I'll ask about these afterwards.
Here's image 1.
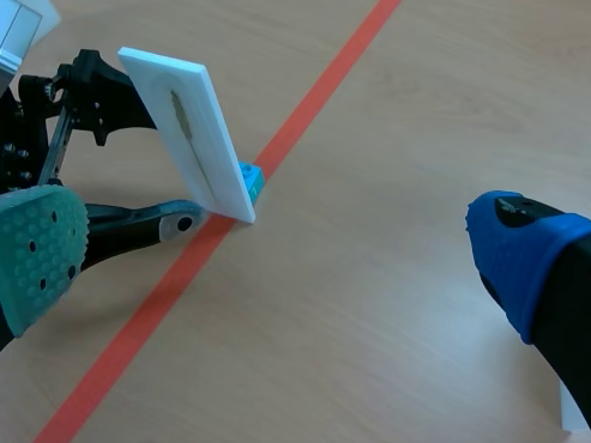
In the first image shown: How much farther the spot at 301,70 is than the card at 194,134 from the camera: 0.153 m.
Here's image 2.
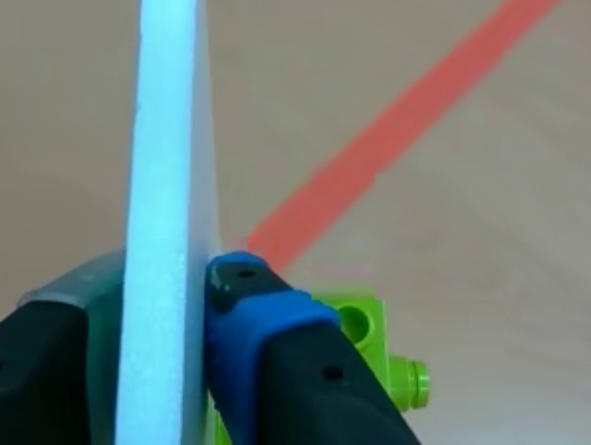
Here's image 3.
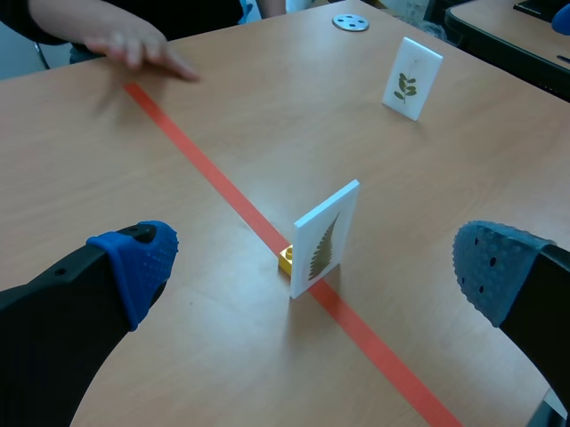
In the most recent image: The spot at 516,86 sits 0.607 m from the camera.
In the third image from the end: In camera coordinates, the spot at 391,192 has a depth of 0.356 m.
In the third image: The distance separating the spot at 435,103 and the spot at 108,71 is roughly 0.500 m.
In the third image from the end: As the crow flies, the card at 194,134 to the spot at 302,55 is 0.205 m.
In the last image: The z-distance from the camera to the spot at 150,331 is 0.287 m.
